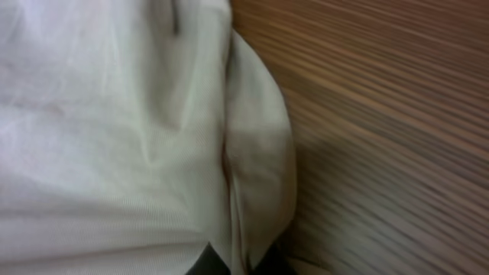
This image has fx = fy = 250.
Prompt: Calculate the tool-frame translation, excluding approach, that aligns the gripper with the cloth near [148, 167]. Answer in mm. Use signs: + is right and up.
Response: [-43, 12]

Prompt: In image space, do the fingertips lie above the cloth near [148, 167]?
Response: no

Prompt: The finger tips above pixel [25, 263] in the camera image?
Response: yes

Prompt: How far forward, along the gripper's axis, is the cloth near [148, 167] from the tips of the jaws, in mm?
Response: 24

